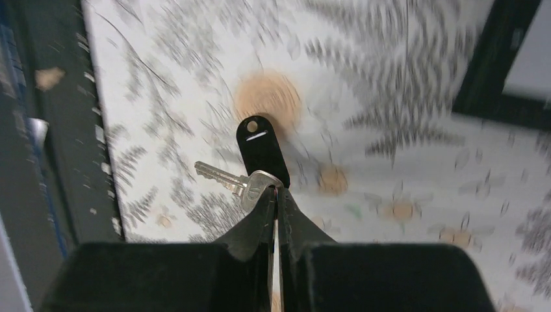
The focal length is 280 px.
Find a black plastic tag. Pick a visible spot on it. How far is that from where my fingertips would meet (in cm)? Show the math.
Where the fingertips would meet: at (276, 193), depth ≈ 14.9 cm
Black plastic tag: at (262, 151), depth ≈ 15.8 cm
Ahead = object depth - fingertip depth = 15.8 - 14.9 = 0.9 cm
Right of the fingertips ≈ -0.8 cm
Down from the fingertips ≈ -2.3 cm
Distance = √(ahead² + right² + down²) = √(0.9² + (-0.8)² + (-2.3)²) = 2.6 cm
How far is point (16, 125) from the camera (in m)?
0.206
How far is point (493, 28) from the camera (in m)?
0.110
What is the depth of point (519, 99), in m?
0.115
